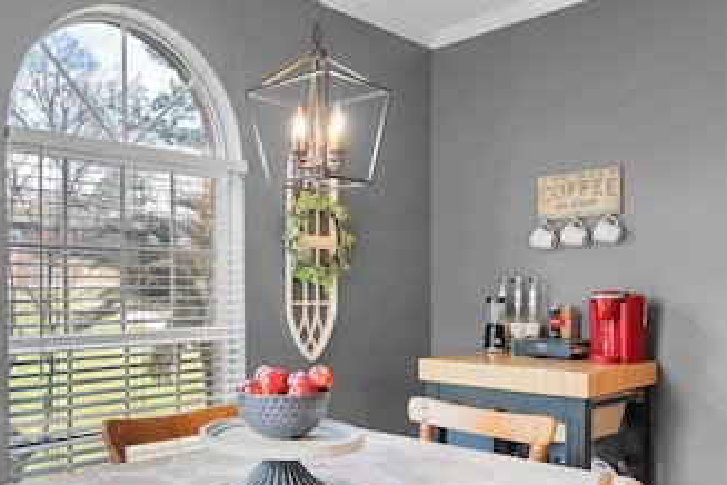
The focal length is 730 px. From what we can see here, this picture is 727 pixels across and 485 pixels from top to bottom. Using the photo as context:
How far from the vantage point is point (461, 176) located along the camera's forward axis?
4193mm

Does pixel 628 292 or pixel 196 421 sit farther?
pixel 628 292

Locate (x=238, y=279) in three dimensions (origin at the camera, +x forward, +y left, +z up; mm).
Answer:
(3139, 548, -161)

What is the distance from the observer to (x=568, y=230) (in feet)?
12.3

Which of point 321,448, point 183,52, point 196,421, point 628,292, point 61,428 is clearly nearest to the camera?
point 321,448

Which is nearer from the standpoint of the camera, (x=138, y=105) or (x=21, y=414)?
(x=21, y=414)

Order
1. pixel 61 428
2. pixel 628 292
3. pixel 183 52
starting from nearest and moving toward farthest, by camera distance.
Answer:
1. pixel 61 428
2. pixel 183 52
3. pixel 628 292

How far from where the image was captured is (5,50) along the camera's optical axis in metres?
2.33

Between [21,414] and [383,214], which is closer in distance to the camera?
[21,414]

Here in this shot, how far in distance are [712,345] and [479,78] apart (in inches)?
69.1

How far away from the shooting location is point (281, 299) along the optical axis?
3.31 meters

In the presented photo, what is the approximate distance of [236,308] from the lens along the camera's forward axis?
3136 mm

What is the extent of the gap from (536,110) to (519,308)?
1.00 meters

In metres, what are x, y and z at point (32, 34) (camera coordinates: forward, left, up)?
(2.41, 1.14, 0.72)

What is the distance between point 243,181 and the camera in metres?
3.19

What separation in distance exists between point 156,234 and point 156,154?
320 mm

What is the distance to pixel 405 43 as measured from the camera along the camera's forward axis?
4187mm

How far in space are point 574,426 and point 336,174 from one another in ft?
5.74

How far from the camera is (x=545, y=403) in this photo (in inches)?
121

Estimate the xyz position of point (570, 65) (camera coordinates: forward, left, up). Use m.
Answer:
(3.87, -0.97, 0.85)

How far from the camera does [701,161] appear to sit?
11.4 ft

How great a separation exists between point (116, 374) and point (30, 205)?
731mm

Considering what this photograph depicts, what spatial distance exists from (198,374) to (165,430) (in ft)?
3.37
